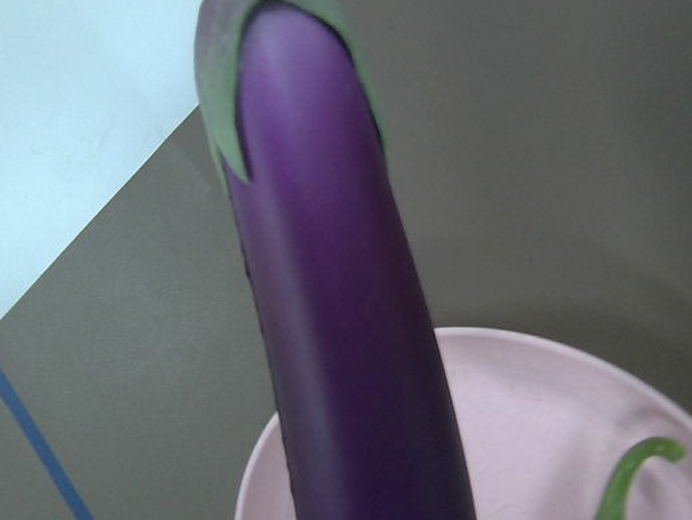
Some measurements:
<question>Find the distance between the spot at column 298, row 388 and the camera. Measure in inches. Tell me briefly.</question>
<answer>Measured from the camera, the spot at column 298, row 388 is 5.0 inches away.</answer>
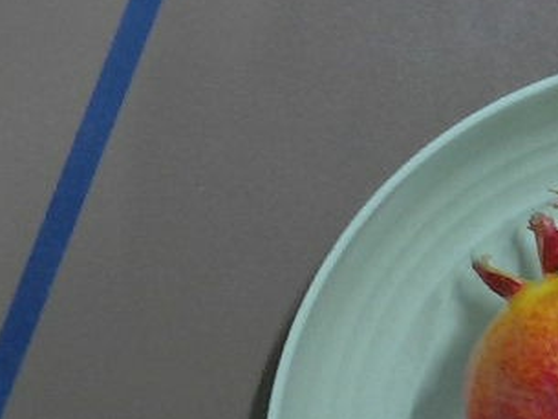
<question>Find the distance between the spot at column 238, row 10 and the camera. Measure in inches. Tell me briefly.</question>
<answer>Measured from the camera, the spot at column 238, row 10 is 10.2 inches away.</answer>
